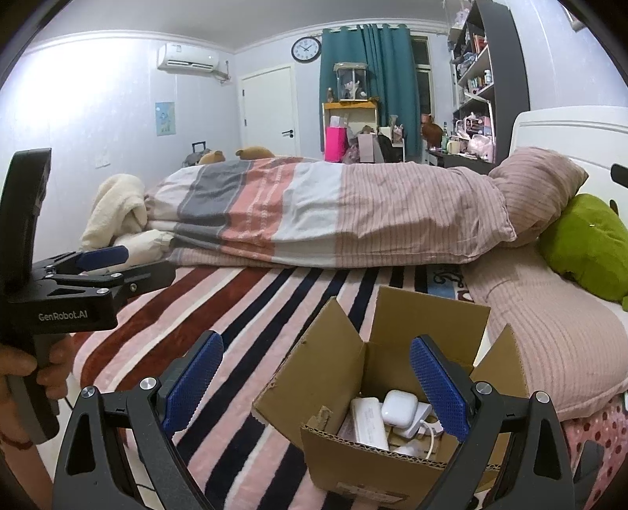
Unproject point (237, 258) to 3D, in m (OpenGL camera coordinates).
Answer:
(-0.213, -0.008, -0.651)

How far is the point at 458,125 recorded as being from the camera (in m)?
1.729

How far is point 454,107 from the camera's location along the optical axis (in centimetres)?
199.8

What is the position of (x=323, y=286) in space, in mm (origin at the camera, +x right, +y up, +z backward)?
(21, -74, -566)

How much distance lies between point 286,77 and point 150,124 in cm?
184.1

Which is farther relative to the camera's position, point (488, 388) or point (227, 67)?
point (227, 67)

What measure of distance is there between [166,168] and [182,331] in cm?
246.0

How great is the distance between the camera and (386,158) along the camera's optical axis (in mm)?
1850

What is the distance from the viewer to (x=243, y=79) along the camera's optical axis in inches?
109.12

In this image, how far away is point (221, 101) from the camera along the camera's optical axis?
2650mm

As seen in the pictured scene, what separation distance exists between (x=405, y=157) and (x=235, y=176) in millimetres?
2349

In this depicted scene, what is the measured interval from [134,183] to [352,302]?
874 millimetres

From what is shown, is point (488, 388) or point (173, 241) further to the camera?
point (173, 241)

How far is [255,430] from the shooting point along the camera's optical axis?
250 millimetres

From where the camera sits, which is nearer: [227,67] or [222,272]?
[222,272]

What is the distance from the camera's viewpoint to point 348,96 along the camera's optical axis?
233.4 cm

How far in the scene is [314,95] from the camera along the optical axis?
263.0cm

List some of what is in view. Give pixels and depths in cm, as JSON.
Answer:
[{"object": "white power bank", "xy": [369, 424], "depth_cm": 21.4}, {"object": "white earbud case", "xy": [400, 408], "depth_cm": 23.4}, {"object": "open cardboard box", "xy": [338, 373], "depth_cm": 21.4}]
